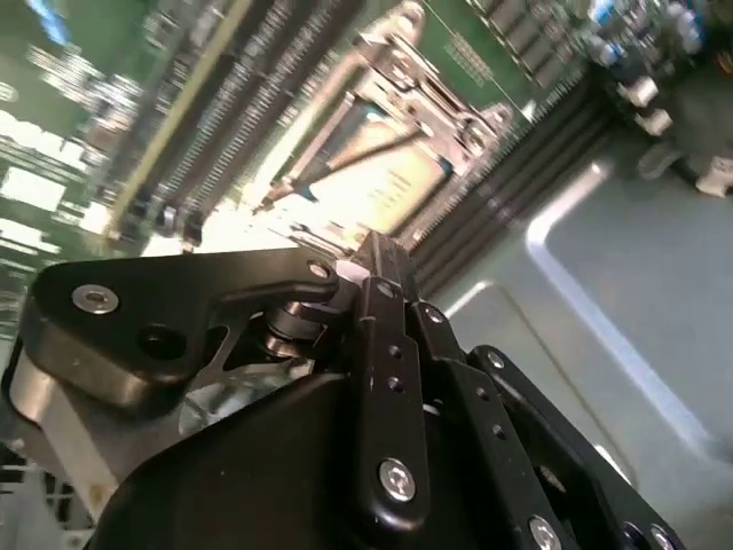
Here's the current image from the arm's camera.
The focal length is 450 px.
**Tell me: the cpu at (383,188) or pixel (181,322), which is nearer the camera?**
pixel (181,322)

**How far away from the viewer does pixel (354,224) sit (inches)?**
7.3 in

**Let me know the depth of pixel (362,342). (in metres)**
0.091 m

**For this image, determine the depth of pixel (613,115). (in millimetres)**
186 mm

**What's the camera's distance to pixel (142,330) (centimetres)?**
6.9 cm

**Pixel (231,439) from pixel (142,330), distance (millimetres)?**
22 mm

